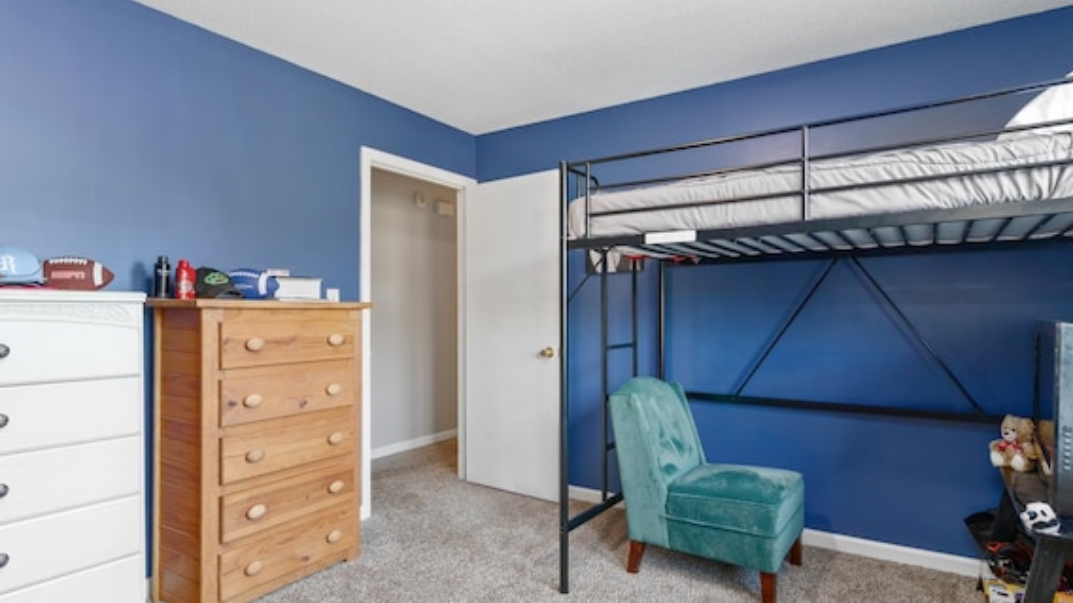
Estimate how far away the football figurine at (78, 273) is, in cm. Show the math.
Opposite edges: (42, 272), (114, 275)
Physical size ≈ 23.4 cm
Apparent size = sqrt((114 - 42)^2 + (275 - 272)^2) = 72 px
Focal length ≈ 560 px
Distance from the camera = focal length * physical size / apparent size = 560 * 23.4 / 72 = 182.0 cm
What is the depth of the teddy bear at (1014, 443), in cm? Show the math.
Opposite edges: (1017, 415), (1018, 471)
Physical size ≈ 21.5 cm
Apparent size = sqrt((1018 - 1017)^2 + (471 - 415)^2) = 56 px
Distance from the camera = focal length * physical size / apparent size = 560 * 21.5 / 56 = 215.0 cm
